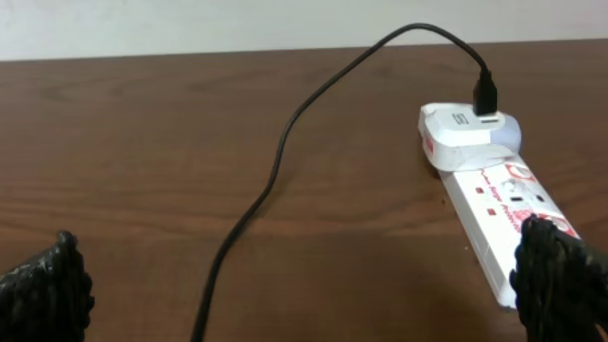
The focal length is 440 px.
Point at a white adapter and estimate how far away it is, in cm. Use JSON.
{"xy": [471, 143], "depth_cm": 32.0}
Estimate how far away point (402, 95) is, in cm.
49.0
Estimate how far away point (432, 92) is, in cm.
49.3
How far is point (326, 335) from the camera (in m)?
0.25
